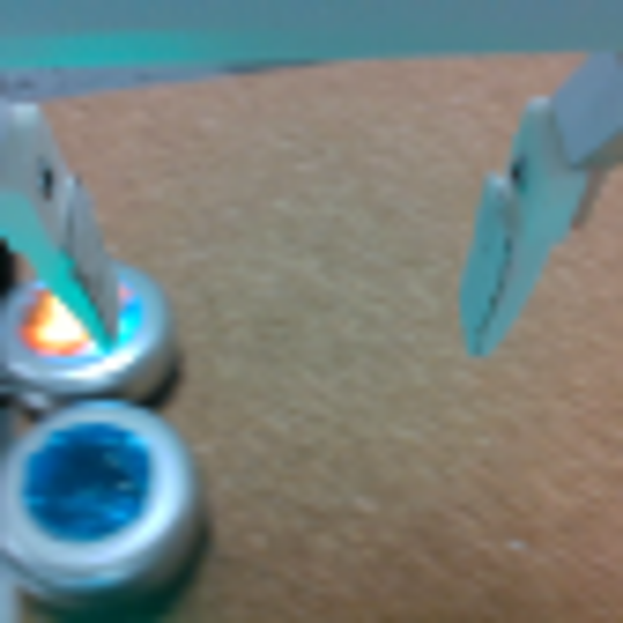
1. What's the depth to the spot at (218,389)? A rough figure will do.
Roughly 33 centimetres.
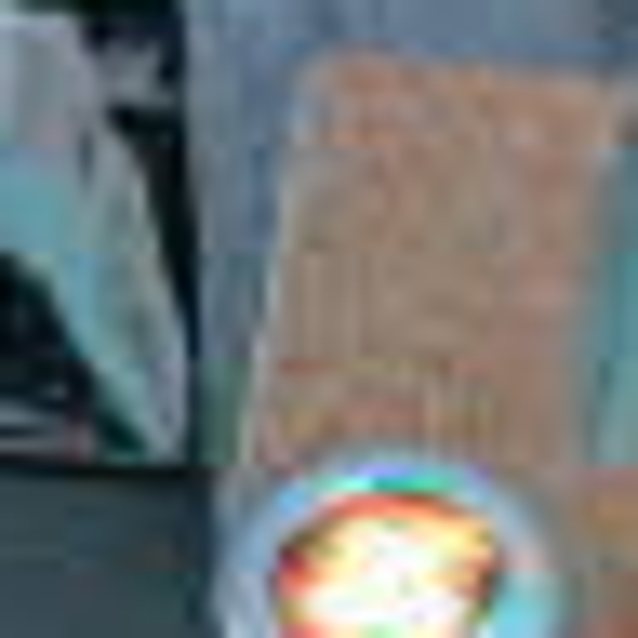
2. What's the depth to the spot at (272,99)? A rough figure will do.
Roughly 108 centimetres.
